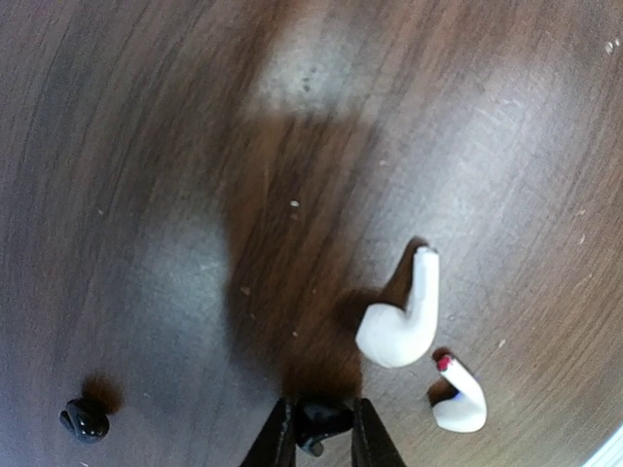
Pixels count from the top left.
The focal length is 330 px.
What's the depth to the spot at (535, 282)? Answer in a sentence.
The depth of the spot at (535, 282) is 8.7 cm.
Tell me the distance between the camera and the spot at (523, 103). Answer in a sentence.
The range from the camera to the spot at (523, 103) is 7.0 cm.
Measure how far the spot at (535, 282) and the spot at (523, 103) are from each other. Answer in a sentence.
The segment joining the spot at (535, 282) and the spot at (523, 103) has a length of 5.4 cm.
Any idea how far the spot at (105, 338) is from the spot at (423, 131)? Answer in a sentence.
The actual distance between the spot at (105, 338) and the spot at (423, 131) is close to 11.0 cm.
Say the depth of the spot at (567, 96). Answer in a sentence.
In camera coordinates, the spot at (567, 96) has a depth of 6.9 cm.
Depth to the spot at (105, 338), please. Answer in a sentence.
As far as I can tell, the spot at (105, 338) is 8.7 cm from the camera.
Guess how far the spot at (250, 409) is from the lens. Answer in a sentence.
The spot at (250, 409) has a depth from the camera of 9.7 cm.
